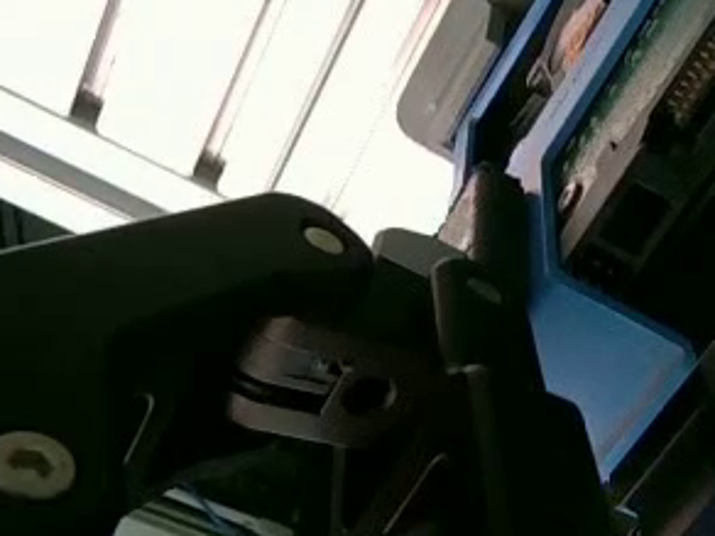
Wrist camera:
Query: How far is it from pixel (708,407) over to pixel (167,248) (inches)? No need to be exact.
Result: 3 inches.
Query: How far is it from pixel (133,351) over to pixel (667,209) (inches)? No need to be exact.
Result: 3 inches.
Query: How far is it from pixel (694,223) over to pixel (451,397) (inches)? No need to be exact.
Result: 2 inches.
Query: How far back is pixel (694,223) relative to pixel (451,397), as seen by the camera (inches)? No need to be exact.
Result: 1 inch.
